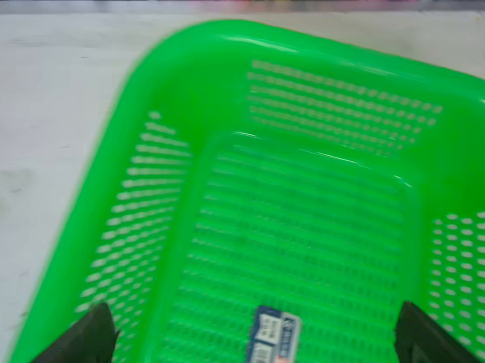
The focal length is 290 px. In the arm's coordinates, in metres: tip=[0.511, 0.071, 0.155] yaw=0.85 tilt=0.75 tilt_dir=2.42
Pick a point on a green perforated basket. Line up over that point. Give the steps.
Green perforated basket: at (294, 38)
Where the gripper would land: (251, 274)
Gap right in the picture ≈ 0.028 m
Gap up in the picture ≈ 0.142 m
Picture right, in the arm's axes = (cos(yaw), sin(yaw)) = (cos(0.85), sin(0.85)) = (0.660, 0.751)
Picture up, in the arm's axes = (-sin(yaw), cos(yaw)) = (-0.751, 0.660)
Move = gap right × picture right + gap up × picture up = 0.028 × (0.660, 0.751) + 0.142 × (-0.751, 0.660) = (-0.088, 0.115) m
Goal = tip + move = (0.511, 0.071) + (-0.088, 0.115) = (0.423, 0.186) m
Length of the move = √((-0.088)² + 0.115²) = 0.145 m
Lined up already (within 0.02 m)? 0.145 ≥ 0.02, so no
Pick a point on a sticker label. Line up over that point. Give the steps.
Sticker label: at (271, 354)
Where the gripper would land: (251, 274)
Gap right in the picture ≈ 0.016 m
Gap up in the picture ≈ -0.054 m
Picture right, in the arm's axes = (cos(yaw), sin(yaw)) = (cos(0.85), sin(0.85)) = (0.660, 0.751)
Picture up, in the arm's axes = (-sin(yaw), cos(yaw)) = (-0.751, 0.660)
Move = gap right × picture right + gap up × picture up = 0.016 × (0.660, 0.751) + (-0.054) × (-0.751, 0.660) = (0.051, -0.024) m
Goal = tip + move = (0.511, 0.071) + (0.051, -0.024) = (0.562, 0.047) m
Length of the move = √(0.051² + (-0.024)²) = 0.056 m
Lined up already (within 0.02 m)? 0.056 ≥ 0.02, so no
